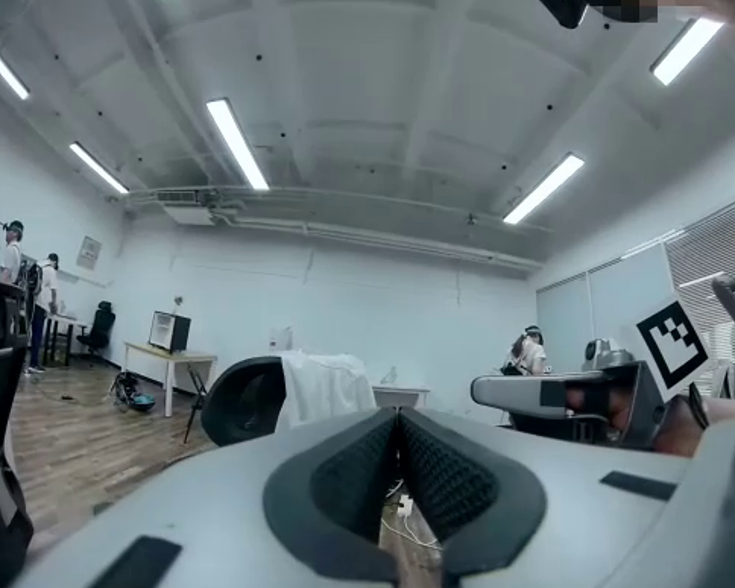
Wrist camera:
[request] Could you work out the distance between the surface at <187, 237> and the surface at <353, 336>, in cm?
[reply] 354.6 centimetres
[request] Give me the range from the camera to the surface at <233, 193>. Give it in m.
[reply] 3.377 metres
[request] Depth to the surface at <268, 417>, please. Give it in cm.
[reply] 38.0 centimetres
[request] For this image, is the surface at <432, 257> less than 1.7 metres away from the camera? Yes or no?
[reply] no
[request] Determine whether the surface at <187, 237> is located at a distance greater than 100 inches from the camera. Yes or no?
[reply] yes
